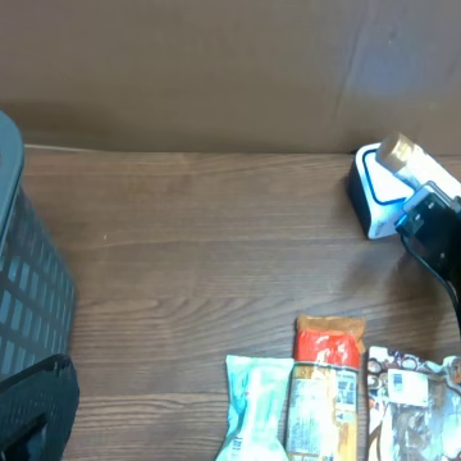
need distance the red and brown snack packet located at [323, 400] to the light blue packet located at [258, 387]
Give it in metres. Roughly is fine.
Somewhere around 0.08 metres.

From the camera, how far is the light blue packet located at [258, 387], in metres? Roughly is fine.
0.50 metres, roughly.

